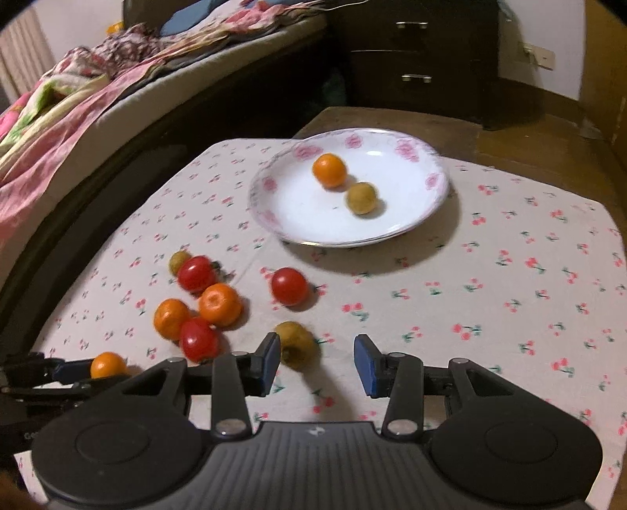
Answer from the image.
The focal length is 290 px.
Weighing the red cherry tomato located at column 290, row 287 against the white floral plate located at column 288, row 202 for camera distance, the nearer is the red cherry tomato.
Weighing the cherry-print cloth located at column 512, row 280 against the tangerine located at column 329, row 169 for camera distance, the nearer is the cherry-print cloth.
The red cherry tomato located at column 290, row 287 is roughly 30 millimetres across.
